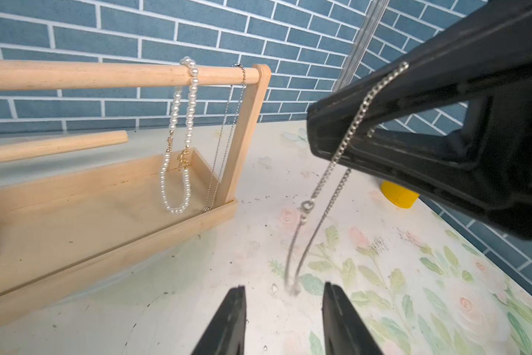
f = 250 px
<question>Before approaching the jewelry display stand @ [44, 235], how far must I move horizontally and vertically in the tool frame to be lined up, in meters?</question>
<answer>To line the gripper up with the jewelry display stand @ [44, 235] in its own frame, it should move 0.299 m left and 0.145 m down.</answer>
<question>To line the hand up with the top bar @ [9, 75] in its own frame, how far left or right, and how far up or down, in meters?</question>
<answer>To line the gripper up with the top bar @ [9, 75] in its own frame, it should move 0.148 m left and 0.060 m up.</answer>
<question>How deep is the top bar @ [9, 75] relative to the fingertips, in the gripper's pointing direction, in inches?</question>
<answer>The top bar @ [9, 75] lies ahead of the gripper tips, along the gripper axis, by 3.0 in.</answer>
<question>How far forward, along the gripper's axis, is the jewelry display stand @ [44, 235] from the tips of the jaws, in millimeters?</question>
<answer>Along the tool axis, the jewelry display stand @ [44, 235] sits beyond the tool tip by 170 mm.</answer>
